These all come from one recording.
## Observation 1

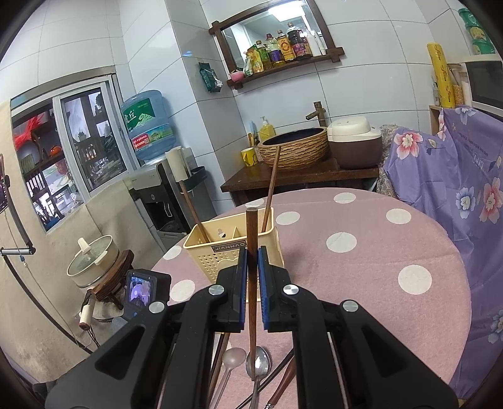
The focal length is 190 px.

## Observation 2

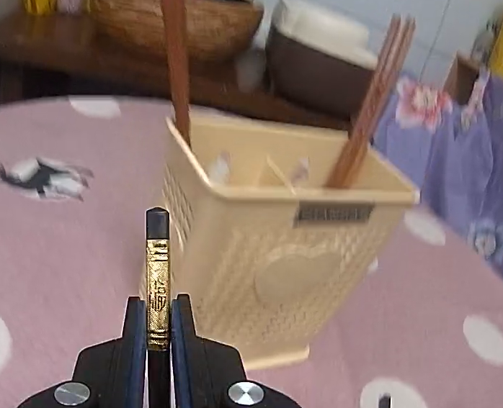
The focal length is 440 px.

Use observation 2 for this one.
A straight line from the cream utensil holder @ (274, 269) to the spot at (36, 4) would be 1002 millimetres long.
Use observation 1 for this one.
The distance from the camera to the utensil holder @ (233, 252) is 273 millimetres.
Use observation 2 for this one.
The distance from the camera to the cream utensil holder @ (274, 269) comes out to 229 millimetres.
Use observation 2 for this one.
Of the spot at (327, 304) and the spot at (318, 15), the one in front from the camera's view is the spot at (327, 304).
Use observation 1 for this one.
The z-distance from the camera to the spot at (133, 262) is 1012 millimetres.
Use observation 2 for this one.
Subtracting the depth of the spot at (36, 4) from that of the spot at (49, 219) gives -554 millimetres.
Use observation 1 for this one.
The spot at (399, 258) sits 284 millimetres from the camera.
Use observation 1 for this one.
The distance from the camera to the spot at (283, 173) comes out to 913 millimetres.
